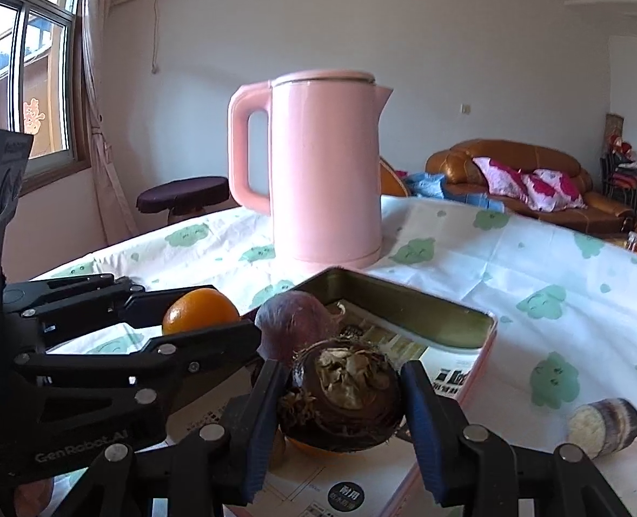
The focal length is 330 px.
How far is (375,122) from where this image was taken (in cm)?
35.3

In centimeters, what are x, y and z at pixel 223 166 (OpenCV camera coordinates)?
(-70.3, -68.3, 232.3)

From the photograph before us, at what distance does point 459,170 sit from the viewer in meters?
2.313

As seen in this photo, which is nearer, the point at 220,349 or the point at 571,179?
the point at 220,349

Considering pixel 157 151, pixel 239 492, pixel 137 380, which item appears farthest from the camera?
pixel 157 151

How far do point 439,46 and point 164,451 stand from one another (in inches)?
120.87

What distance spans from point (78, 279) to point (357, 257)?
0.970 feet

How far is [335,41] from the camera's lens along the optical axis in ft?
7.004

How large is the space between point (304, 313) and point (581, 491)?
0.158m

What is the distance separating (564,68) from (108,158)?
4.418 meters

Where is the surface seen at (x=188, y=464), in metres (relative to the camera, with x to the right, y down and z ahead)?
(-0.031, 0.046, 0.061)

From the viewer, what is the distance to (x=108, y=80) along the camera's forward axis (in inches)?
73.24

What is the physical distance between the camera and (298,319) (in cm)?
18.1

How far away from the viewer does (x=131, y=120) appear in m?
2.028

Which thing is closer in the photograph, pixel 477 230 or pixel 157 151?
pixel 477 230

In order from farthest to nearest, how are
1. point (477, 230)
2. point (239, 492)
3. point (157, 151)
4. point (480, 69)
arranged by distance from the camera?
point (480, 69)
point (157, 151)
point (477, 230)
point (239, 492)

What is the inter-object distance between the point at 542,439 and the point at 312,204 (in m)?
0.311

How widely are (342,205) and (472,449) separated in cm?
31.7

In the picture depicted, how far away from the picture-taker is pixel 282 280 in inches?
14.50

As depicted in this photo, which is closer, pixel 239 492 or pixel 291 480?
pixel 239 492

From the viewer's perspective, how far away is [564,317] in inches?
10.44

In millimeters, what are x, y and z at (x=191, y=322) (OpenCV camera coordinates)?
(-58, 28, 141)

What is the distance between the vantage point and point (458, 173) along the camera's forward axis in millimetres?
2308
